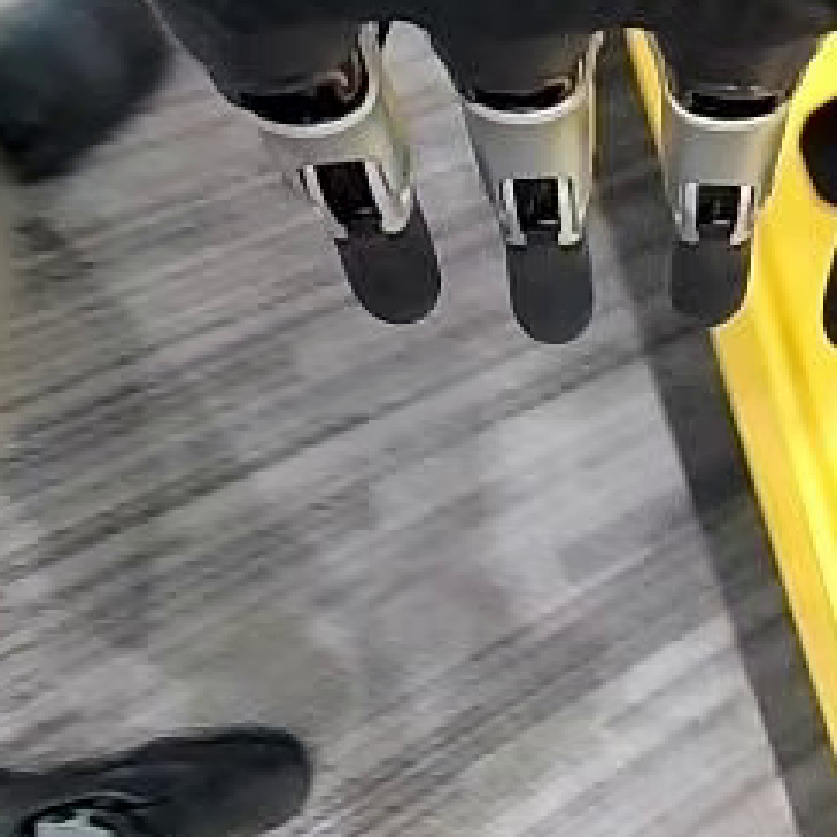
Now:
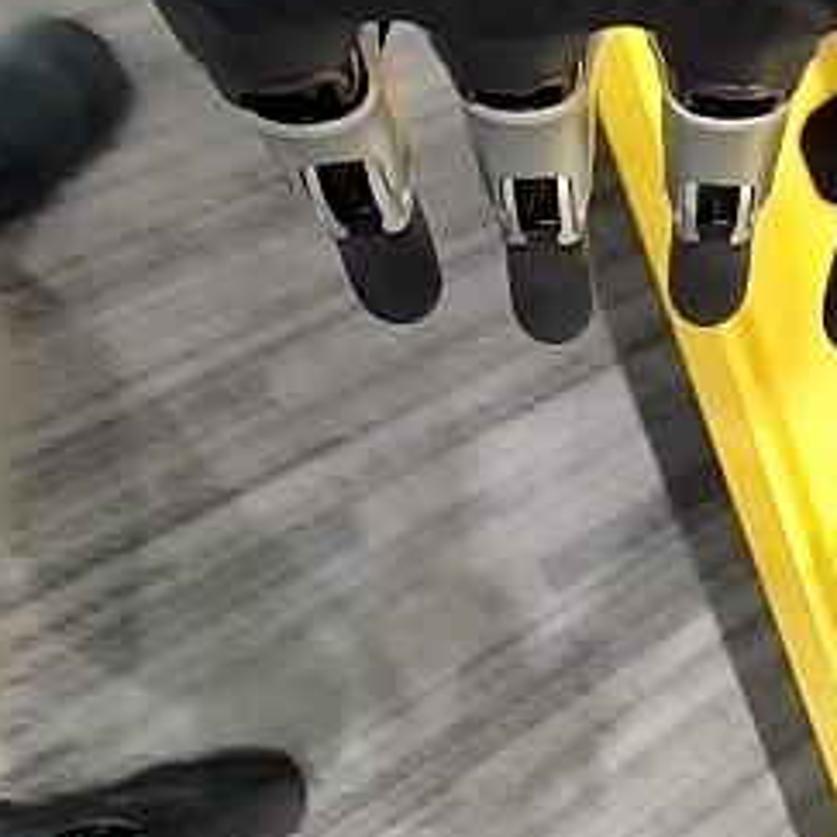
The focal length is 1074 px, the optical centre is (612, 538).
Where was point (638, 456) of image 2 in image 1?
[661, 452]
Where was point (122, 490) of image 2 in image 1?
[141, 459]
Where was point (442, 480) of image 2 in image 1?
[463, 465]
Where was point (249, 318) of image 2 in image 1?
[278, 290]
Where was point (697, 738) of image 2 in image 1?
[706, 741]
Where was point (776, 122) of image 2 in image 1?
on the gripper
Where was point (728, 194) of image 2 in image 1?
on the gripper
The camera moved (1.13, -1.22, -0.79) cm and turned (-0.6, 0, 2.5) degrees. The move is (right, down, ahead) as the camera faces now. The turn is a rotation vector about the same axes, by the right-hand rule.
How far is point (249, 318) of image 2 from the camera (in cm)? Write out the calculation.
Same point in image 1: (278, 290)
Lens distortion: small
Without the rotation = (278, 290) rotated by (0.6, 0, -2.5) degrees = (266, 293)
Shift in y = 293 − 318 = -25 px
Pixels from centre = 293 − 538 = -245 px
Depth = (focal length × move down − pixels from centre × move ahead) / shift = (1074 × (-1.22) − (-245) × (-0.79)) / (-25) = (-1310.28 − 193.55) / (-25) = -1503.83 / (-25) = 60.2 cm
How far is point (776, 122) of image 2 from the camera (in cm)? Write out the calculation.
Same point in image 1: it moves with the camera, so can't triangulate
Estimated depth ≈ 14.4 cm
